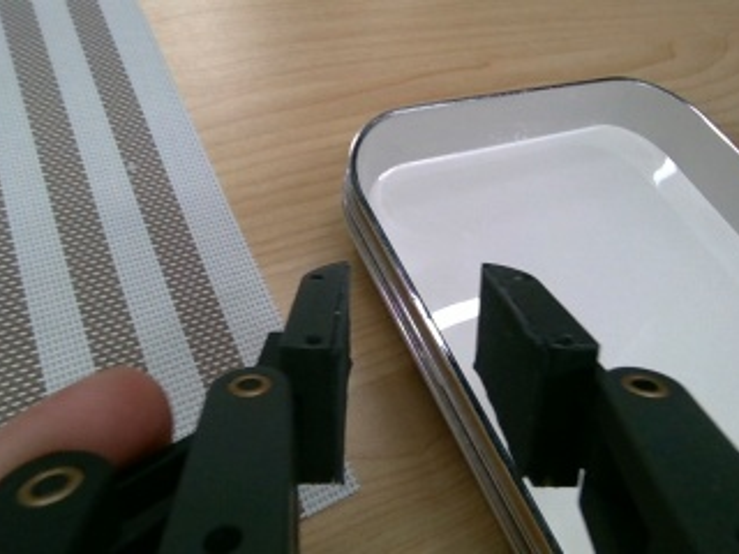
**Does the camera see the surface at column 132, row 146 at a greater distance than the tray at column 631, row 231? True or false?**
false

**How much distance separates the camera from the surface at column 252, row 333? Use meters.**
About 0.138 meters from the camera.

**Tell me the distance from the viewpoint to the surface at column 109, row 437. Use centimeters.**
I'd estimate 6.5 centimeters.

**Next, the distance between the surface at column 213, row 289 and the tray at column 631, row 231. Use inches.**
I get 6.0 inches.

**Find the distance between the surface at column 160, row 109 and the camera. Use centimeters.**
Roughly 17.3 centimeters from the viewpoint.

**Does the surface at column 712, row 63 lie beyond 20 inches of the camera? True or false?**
false

